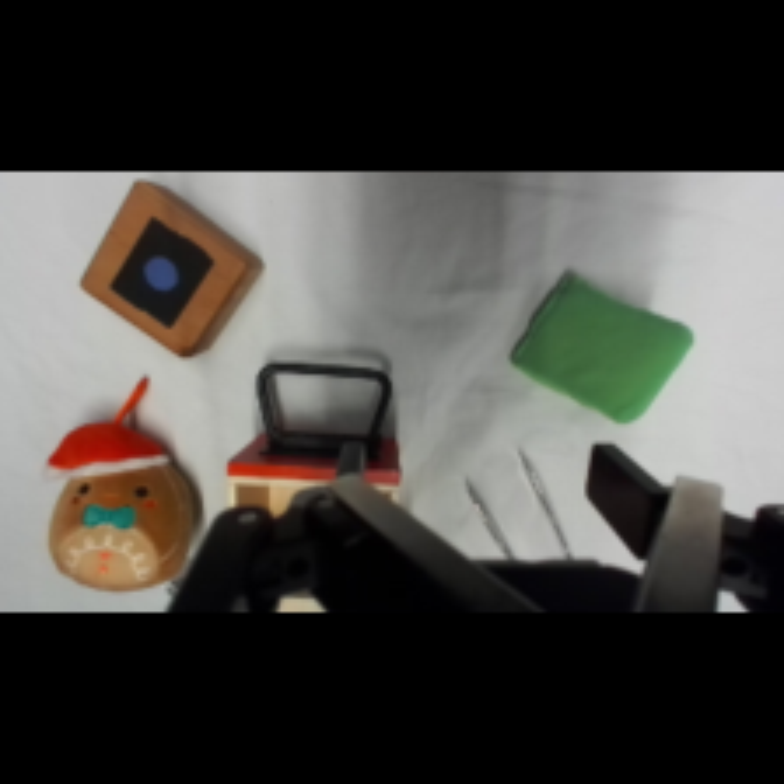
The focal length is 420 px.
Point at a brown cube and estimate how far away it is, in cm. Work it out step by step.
Location: (162, 264)
Opposite edges: (134, 320), (203, 219)
Size in the image = √((203 − 134)² + (320 − 219)²) = 122 px
Real size ≈ 9.1 cm
Distance from the camera = focal length × real size ÷ size in the image = 420 × 9.1 ÷ 122 = 31.3 cm
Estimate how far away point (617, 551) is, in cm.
41.1
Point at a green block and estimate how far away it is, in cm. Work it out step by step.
Location: (614, 358)
Opposite edges: (535, 316), (664, 381)
Size in the image = √((664 − 535)² + (381 − 316)²) = 144 px
Real size ≈ 10.4 cm
Distance from the camera = focal length × real size ÷ size in the image = 420 × 10.4 ÷ 144 = 30.3 cm
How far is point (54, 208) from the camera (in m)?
0.33
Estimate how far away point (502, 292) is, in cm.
34.9
